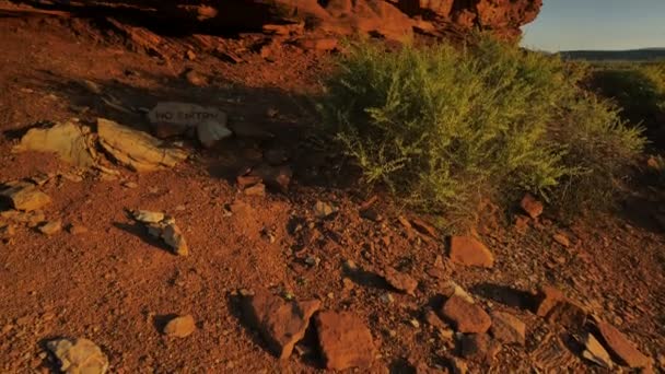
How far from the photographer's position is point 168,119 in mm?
4410

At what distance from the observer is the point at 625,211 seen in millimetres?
4816

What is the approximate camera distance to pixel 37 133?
3.77 m

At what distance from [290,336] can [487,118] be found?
2346 mm

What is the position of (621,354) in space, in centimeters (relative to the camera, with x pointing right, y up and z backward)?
(168, -97, -307)

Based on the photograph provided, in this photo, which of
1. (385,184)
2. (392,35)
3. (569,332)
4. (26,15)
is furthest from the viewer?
(392,35)

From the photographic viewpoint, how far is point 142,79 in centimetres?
538

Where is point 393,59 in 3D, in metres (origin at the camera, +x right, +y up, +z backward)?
(0.50, 1.05, -4.37)

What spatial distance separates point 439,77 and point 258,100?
2.04 metres

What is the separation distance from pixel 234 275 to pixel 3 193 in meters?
1.51

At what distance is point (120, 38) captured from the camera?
6105 mm

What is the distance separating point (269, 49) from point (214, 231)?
3.73 metres

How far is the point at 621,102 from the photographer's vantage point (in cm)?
833

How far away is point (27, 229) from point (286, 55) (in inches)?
166

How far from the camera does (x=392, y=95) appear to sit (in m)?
4.03

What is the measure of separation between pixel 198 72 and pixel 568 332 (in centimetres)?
446

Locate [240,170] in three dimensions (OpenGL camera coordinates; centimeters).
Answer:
(-71, 13, -404)

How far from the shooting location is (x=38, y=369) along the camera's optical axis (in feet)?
7.54

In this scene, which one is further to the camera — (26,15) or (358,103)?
(26,15)

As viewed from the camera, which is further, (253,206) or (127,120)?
(127,120)

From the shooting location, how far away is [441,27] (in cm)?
847

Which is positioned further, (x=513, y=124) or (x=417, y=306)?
(x=513, y=124)

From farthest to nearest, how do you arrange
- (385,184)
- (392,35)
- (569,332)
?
1. (392,35)
2. (385,184)
3. (569,332)
